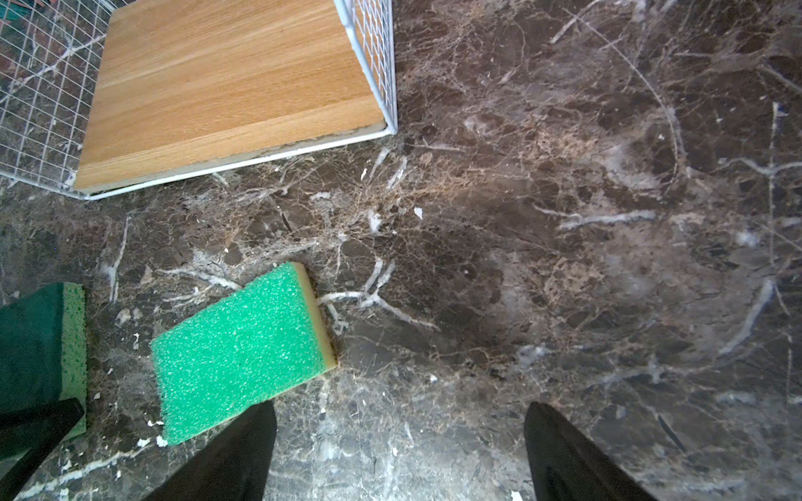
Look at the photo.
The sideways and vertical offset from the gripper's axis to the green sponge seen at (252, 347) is 90 millimetres left and 39 millimetres down.
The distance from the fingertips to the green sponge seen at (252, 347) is 123 millimetres.
